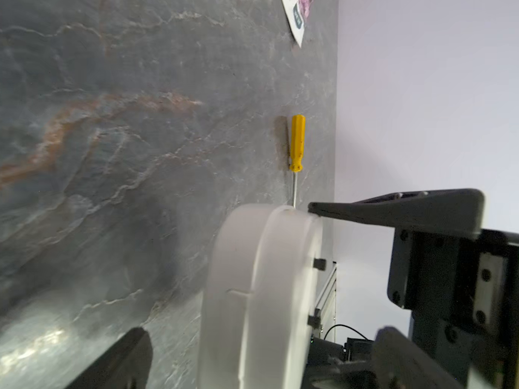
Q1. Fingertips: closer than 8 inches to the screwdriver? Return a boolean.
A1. false

